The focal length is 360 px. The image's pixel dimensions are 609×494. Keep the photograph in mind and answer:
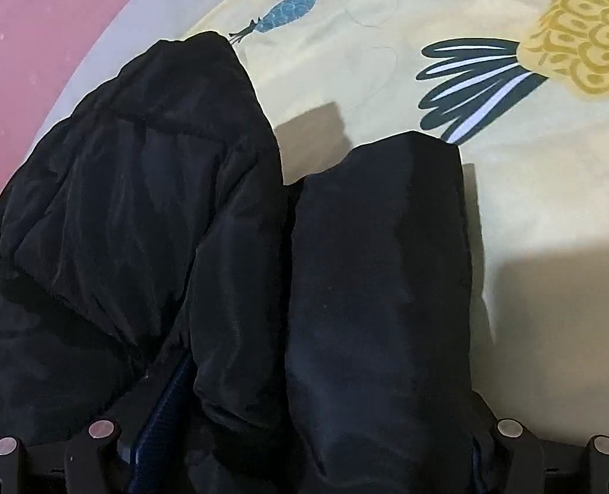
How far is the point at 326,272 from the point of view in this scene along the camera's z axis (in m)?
0.090

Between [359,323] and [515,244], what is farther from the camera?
[515,244]

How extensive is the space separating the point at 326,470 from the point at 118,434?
4.7 cm

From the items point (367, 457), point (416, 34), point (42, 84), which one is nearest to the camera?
point (367, 457)

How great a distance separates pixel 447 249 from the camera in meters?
0.086

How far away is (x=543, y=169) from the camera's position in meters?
0.104

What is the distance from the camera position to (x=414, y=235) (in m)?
0.084

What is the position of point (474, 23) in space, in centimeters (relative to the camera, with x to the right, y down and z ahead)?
(10.5, -14.1, 17.4)

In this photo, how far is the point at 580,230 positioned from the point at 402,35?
0.620 feet

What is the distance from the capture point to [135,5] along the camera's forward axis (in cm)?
54.8

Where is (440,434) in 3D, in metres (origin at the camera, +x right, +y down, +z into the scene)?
(0.028, 0.038, 0.062)

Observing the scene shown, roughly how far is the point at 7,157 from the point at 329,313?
1.162m

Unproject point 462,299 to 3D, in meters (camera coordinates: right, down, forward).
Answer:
(0.039, 0.012, 0.081)

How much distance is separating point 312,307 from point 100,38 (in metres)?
0.819

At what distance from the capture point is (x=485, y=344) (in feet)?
0.301

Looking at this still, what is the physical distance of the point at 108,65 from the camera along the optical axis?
0.644 meters

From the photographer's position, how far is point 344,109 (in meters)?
0.208

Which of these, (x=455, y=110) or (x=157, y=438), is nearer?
(x=157, y=438)

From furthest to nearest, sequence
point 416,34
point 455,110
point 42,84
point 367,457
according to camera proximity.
point 42,84 > point 416,34 > point 455,110 > point 367,457

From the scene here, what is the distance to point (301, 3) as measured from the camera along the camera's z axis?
1.232ft

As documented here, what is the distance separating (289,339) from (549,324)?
72mm

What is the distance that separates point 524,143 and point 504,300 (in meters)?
0.063

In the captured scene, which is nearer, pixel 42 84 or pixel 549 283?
pixel 549 283
